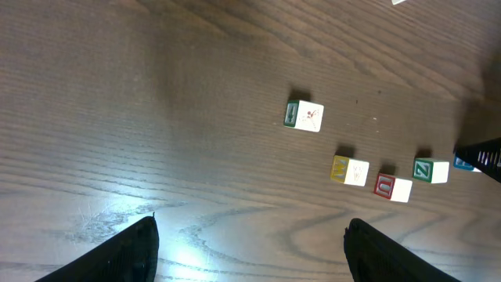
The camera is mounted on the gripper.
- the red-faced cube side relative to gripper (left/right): right
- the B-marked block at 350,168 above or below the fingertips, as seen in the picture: above
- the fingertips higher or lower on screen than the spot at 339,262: higher
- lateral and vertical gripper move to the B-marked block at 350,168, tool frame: right: 11.5 centimetres, down: 8.7 centimetres
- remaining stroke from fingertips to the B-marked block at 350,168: 18.2 centimetres
